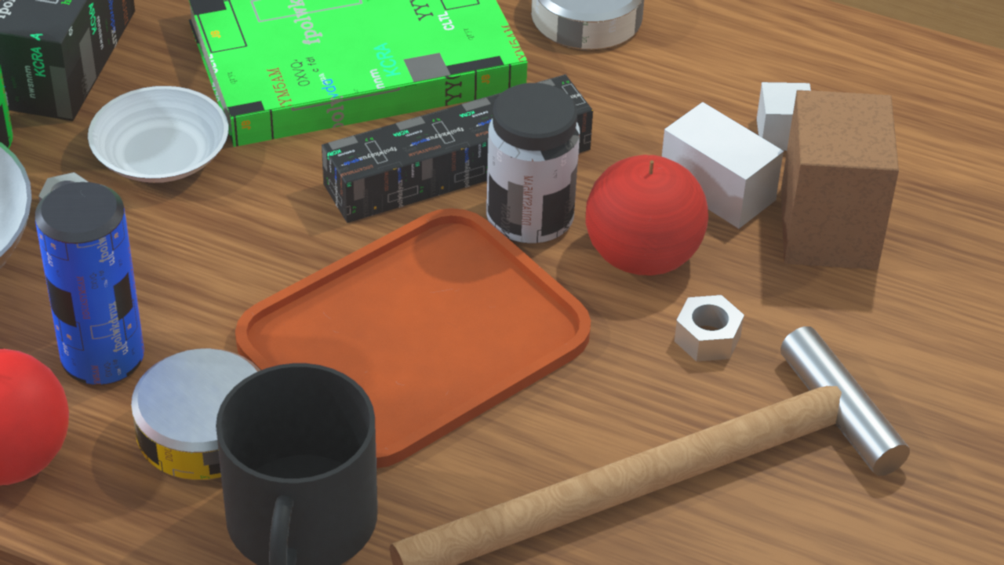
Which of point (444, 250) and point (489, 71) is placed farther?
point (489, 71)

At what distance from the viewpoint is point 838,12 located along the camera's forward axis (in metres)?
1.651

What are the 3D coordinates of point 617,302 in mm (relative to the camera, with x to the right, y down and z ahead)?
(77, 13, 1424)

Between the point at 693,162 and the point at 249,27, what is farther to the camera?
the point at 249,27

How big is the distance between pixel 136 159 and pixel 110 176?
0.022 m

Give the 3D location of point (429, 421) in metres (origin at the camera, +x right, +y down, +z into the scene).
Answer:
(-0.046, 0.087, 1.342)

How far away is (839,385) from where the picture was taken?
4.399ft

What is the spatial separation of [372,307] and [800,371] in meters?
0.283

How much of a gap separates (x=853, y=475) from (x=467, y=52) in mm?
446

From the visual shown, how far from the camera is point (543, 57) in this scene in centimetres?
160.3

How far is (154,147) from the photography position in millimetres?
1516

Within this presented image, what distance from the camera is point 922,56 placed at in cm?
161.5

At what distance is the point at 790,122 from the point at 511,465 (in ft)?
1.178

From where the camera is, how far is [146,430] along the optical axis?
1.293 m

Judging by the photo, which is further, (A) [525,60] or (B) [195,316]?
(A) [525,60]

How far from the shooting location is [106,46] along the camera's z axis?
1580 mm

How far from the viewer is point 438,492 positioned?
4.285ft
